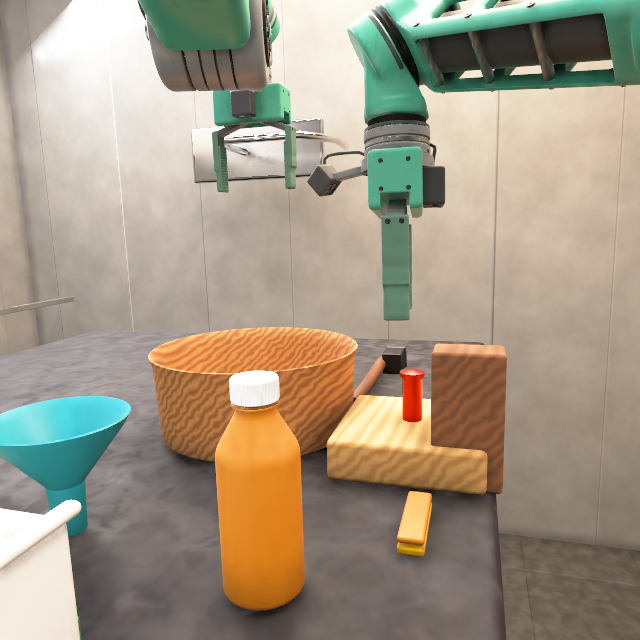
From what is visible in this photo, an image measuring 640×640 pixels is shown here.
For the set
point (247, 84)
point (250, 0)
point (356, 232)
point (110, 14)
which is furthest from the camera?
point (110, 14)

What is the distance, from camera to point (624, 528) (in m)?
1.805

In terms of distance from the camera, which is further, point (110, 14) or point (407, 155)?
point (110, 14)

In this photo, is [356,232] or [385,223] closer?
[385,223]

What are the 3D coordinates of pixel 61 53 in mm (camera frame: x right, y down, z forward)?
(-1026, -1057, 2100)

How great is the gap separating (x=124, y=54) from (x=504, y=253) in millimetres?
1599

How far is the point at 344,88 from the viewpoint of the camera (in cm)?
181.8

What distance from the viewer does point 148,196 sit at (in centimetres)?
209.9

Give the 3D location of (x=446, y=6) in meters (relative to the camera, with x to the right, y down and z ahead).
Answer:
(0.105, -0.261, 0.440)

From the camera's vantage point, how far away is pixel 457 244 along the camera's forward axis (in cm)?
180.1

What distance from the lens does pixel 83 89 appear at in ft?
6.888

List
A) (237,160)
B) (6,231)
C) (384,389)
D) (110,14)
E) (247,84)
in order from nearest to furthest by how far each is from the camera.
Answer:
(247,84), (384,389), (237,160), (110,14), (6,231)

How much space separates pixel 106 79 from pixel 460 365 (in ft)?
6.832

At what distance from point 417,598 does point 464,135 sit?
163.2 centimetres

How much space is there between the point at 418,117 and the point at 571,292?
1.438m

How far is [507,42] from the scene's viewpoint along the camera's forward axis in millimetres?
391

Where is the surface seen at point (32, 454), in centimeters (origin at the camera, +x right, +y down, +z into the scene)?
(-22.1, 10.4, 40.7)

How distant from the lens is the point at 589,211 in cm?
167.2

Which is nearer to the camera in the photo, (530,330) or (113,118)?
(530,330)

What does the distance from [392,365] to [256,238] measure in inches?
46.66

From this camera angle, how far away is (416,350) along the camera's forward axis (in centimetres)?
112.5

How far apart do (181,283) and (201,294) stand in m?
0.097

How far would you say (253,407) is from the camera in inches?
13.96
